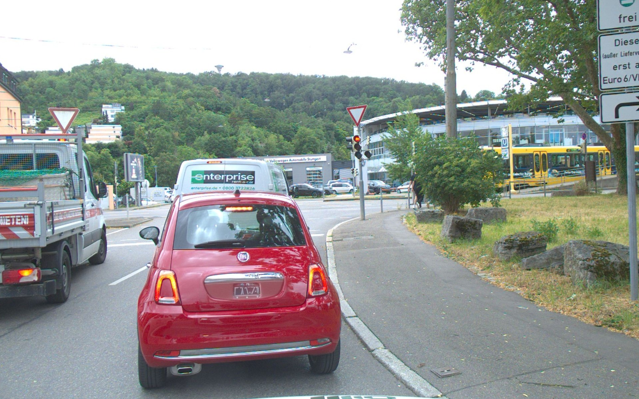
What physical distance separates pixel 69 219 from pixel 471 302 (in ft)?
17.9

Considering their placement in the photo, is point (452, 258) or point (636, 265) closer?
point (636, 265)

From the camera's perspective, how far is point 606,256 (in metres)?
6.59

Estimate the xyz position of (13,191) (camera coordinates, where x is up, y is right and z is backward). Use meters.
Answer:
(0.10, -4.45, -7.89)

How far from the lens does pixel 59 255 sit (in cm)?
727

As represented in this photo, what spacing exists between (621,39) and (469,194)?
12.2 meters

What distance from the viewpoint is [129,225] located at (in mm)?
19819

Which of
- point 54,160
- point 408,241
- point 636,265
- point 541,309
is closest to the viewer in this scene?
point 541,309

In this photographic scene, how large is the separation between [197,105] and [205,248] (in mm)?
31885

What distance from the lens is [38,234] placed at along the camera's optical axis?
627 centimetres

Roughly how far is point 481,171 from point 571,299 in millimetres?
11798

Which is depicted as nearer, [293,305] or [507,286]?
[293,305]

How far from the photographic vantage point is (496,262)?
8.97 m

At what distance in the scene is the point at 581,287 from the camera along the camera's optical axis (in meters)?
6.61

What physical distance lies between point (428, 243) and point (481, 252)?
2185mm

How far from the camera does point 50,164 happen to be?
865 centimetres

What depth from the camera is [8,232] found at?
6.12 metres

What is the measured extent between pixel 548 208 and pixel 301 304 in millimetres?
16867

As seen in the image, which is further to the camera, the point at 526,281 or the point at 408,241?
the point at 408,241

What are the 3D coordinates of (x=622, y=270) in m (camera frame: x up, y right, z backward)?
(-0.80, 3.61, -6.37)

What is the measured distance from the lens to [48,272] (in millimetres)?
6514

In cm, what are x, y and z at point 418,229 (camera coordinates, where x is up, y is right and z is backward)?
(-78, 266, -1450)

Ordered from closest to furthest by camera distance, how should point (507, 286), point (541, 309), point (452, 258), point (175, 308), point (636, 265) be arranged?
point (175, 308) < point (541, 309) < point (507, 286) < point (636, 265) < point (452, 258)
